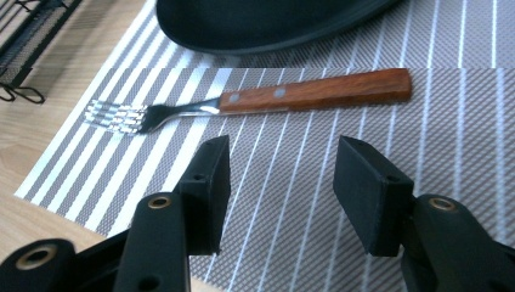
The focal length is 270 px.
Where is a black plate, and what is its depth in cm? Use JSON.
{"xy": [216, 27], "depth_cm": 20.3}
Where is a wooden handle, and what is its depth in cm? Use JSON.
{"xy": [378, 86], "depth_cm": 13.0}
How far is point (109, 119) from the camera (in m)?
0.207
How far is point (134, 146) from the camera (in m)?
0.183
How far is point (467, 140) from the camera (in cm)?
11.1
